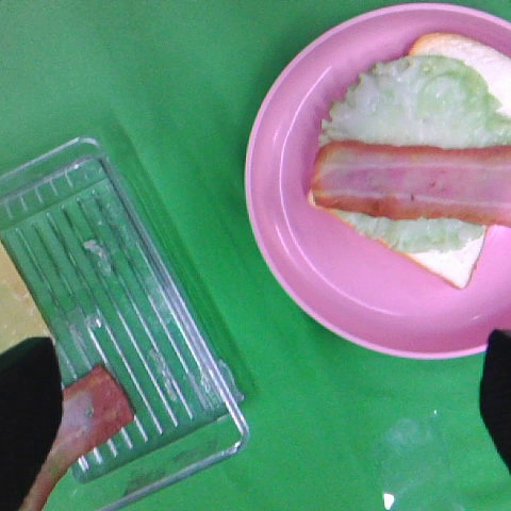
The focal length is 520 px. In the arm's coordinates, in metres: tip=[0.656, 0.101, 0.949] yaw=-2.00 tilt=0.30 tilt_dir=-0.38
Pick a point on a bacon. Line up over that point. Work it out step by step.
Bacon: pixel (477, 185)
Spot straight below the gripper: (268, 266)
Gap right in the image ≈ 0.120 m
Gap up in the image ≈ 0.048 m
Image right, in the arm's axes = (cos(yaw), sin(yaw)) = (cos(-2.00), sin(-2.00)) = (-0.416, -0.909)
Image up, in the arm's axes = (-sin(yaw), cos(yaw)) = (0.909, -0.416)
Move = gap right * image right + gap up * image up = 0.120 * (-0.416, -0.909) + 0.048 * (0.909, -0.416) = (-0.006, -0.129) m
Goal = tip + move = (0.656, 0.101) + (-0.006, -0.129) = (0.650, -0.028) m
Length of the move = sqrt((-0.006)^2 + (-0.129)^2) = 0.129 m
Already lined up (within 0.02 m)? 0.129 >= 0.02, so no
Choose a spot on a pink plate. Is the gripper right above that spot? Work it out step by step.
Pink plate: pixel (373, 297)
Spot straight below the gripper: (268, 266)
Gap right in the image ≈ 0.066 m
Gap up in the image ≈ -0.022 m
Image right, in the arm's axes = (cos(yaw), sin(yaw)) = (cos(-2.00), sin(-2.00)) = (-0.416, -0.909)
Image up, in the arm's axes = (-sin(yaw), cos(yaw)) = (0.909, -0.416)
Move = gap right * image right + gap up * image up = 0.066 * (-0.416, -0.909) + (-0.022) * (0.909, -0.416) = (-0.047, -0.051) m
Goal = tip + move = (0.656, 0.101) + (-0.047, -0.051) = (0.609, 0.050) m
Length of the move = sqrt((-0.047)^2 + (-0.051)^2) = 0.069 m
Lined up (within 0.02 m)? 0.069 >= 0.02, so no
